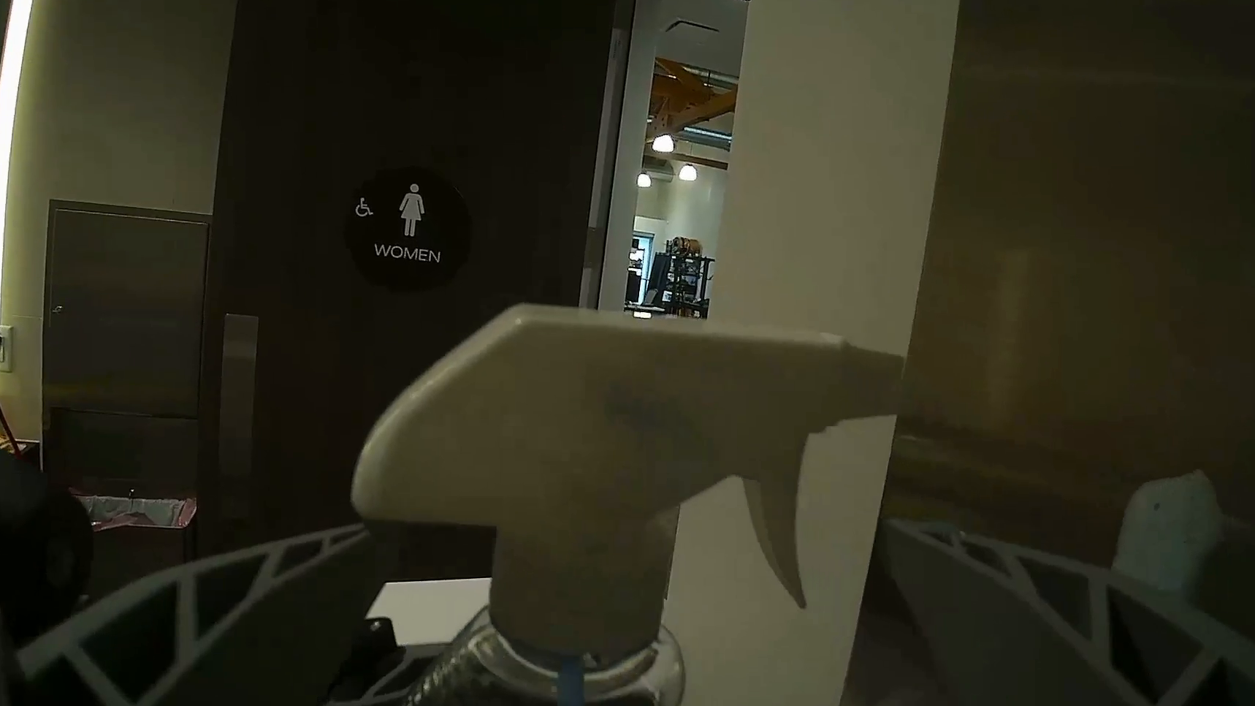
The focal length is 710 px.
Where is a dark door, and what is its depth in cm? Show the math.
Position in the image: (407, 74)
Edges: (214, 189), (584, 238)
Size in pixels = sqrt((584 - 214)^2 + (238 - 189)^2) = 373 px
Real size ≈ 89.0 cm
Depth = focal length * real size / size in pixels = 710 * 89.0 / 373 = 169.4 cm
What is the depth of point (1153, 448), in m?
0.180
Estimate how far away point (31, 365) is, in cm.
161.0
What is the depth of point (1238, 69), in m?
0.160
